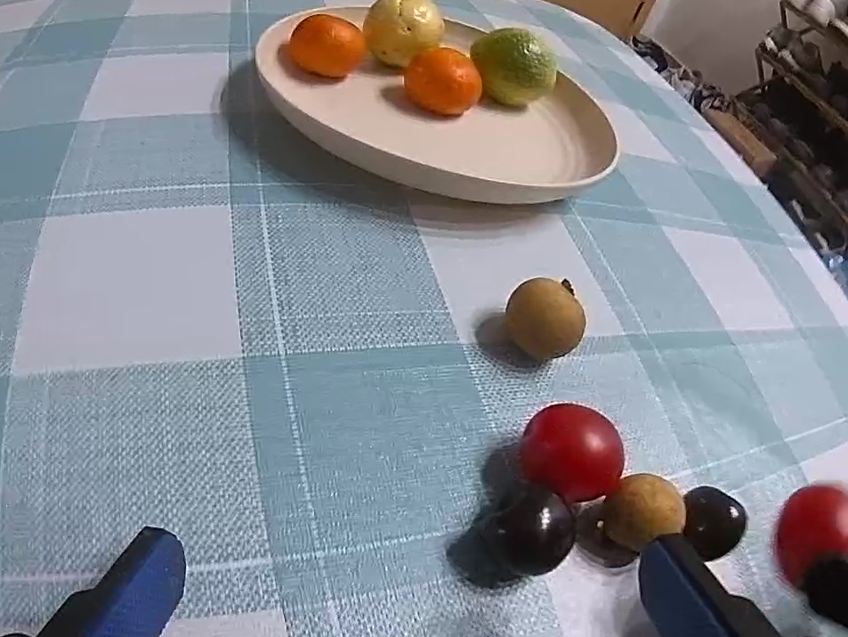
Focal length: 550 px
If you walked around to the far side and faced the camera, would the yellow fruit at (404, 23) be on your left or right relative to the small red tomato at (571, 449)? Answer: Right.
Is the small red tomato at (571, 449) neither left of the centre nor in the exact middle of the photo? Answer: Yes.
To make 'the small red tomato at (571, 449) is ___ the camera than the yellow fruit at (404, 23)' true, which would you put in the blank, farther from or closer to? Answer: Closer to.
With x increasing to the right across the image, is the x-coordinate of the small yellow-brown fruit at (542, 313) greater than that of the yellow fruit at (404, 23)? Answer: Yes.
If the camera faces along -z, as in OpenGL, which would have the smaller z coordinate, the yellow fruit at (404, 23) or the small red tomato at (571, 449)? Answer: The yellow fruit.
